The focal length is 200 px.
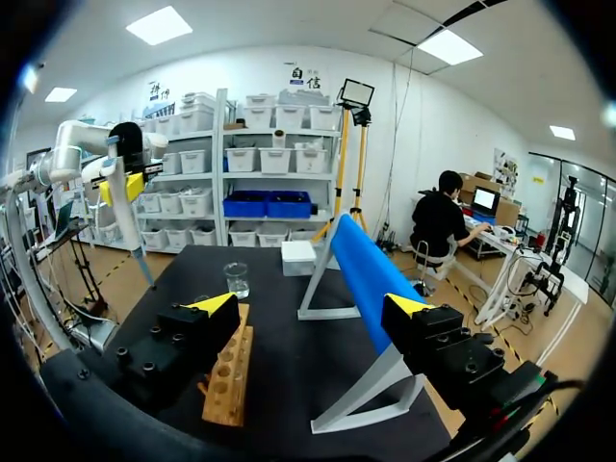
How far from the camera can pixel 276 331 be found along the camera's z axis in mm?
413

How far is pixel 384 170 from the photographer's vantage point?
2444mm

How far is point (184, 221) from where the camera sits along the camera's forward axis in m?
2.126

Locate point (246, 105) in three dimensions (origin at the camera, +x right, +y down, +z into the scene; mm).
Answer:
(-629, -1155, 1644)

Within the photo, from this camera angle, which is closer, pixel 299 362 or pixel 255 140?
pixel 299 362

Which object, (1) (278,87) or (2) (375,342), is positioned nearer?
(2) (375,342)

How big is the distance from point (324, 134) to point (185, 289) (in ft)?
5.499

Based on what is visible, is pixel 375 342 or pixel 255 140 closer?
pixel 375 342

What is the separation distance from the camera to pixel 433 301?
1559 millimetres

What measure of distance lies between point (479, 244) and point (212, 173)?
11.759 ft

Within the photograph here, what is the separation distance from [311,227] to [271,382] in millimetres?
2133

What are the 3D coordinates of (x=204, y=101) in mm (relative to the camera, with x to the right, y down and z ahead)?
(-1071, -1231, 1539)

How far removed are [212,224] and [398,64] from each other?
10.695 ft

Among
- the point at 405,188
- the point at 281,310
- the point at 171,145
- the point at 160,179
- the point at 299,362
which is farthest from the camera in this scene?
the point at 405,188

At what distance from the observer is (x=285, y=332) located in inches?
16.21

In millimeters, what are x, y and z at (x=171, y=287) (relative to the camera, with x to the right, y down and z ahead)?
(-434, 192, 497)

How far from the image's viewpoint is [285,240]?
2069mm

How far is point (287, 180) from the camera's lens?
2394mm

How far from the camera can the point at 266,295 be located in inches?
21.14

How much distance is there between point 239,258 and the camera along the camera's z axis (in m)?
0.718

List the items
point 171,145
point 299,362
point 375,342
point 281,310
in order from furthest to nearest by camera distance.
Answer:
point 171,145, point 281,310, point 299,362, point 375,342

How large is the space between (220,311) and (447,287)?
2321mm

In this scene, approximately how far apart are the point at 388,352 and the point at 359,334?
1.037 ft
